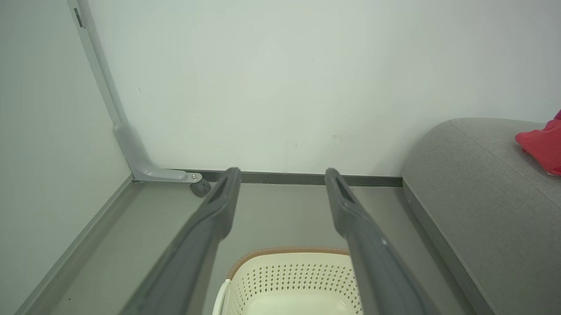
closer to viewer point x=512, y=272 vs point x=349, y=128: point x=512, y=272
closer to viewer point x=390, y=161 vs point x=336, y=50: point x=336, y=50
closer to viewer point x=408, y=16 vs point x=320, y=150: point x=408, y=16
